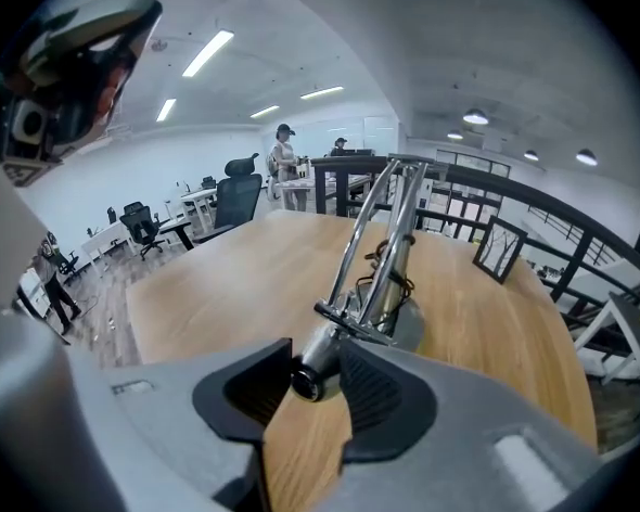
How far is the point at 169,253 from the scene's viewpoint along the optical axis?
94.20 inches

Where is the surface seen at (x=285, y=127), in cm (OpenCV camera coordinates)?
(-46.6, -177.2, 189.5)

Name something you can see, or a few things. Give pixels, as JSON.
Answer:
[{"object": "lamp", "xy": [386, 267]}]

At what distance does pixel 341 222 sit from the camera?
26.28 inches

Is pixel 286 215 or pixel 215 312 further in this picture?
pixel 286 215

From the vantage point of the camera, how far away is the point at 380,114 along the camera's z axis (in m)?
3.521

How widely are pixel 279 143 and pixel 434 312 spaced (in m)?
2.545

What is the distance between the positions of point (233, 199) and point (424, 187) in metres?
7.654

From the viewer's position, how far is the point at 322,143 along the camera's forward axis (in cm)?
449.9

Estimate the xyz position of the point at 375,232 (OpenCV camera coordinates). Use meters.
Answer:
(0.205, -0.086, 0.582)

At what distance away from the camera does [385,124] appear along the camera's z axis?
3.582 meters

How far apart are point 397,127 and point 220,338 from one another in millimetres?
5344

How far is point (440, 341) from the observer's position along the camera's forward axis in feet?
0.708

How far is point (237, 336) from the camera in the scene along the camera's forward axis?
24.8cm

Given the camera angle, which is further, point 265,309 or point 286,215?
point 286,215

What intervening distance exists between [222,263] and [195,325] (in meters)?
0.227

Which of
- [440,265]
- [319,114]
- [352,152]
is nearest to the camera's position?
[440,265]

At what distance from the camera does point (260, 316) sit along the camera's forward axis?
28.7cm
